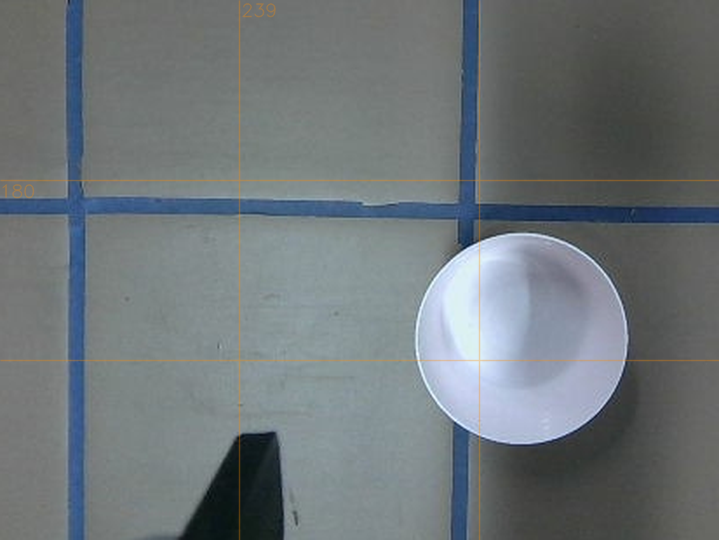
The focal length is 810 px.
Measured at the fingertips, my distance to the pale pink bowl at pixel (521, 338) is 0.330 m.
